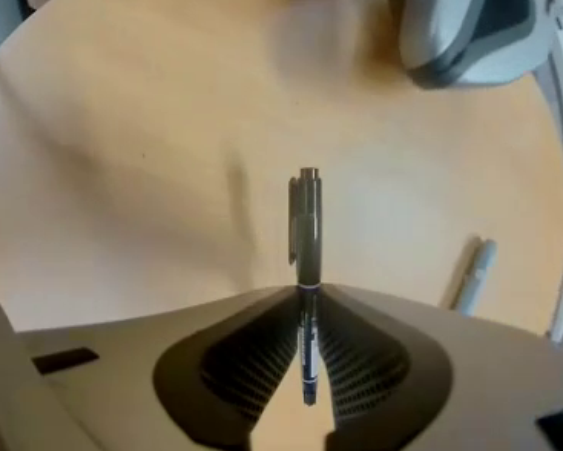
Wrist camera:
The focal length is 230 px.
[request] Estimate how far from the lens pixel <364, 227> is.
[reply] 15.1 cm
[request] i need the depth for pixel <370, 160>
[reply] 14.0 cm
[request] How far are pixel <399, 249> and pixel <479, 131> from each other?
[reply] 12.8 cm
